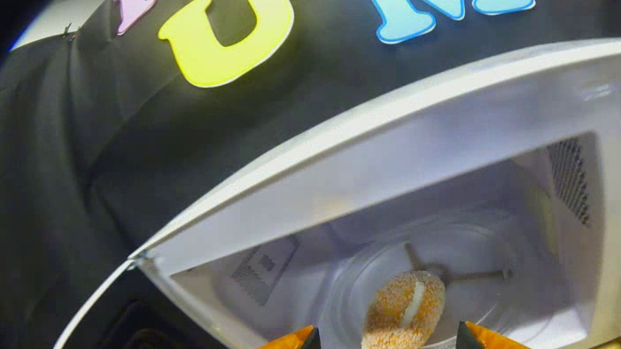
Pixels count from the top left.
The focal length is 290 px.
| camera range to the spot at pixel x=324, y=148 | 10.7 cm. |
| camera range to the spot at pixel x=533, y=130 | 7.7 cm. |
| camera range to the spot at pixel x=487, y=304 | 18.9 cm. |
| camera range to the spot at pixel x=599, y=288 | 8.5 cm. |
| camera range to the spot at pixel x=328, y=105 | 52.5 cm. |
